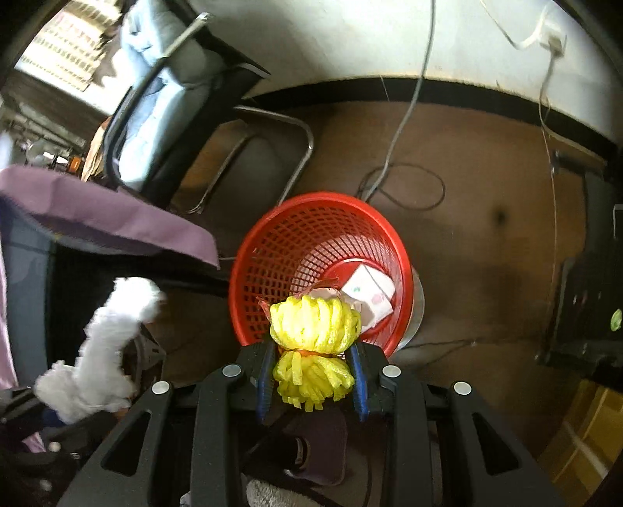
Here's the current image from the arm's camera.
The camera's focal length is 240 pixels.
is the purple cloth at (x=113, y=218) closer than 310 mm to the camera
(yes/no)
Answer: yes
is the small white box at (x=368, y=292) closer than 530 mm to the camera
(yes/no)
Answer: yes
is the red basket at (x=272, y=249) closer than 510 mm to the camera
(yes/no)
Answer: yes
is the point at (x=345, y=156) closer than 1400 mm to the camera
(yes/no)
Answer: yes
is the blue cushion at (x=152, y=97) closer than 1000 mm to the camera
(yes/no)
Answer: yes
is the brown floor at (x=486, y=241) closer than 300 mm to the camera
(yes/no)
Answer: no
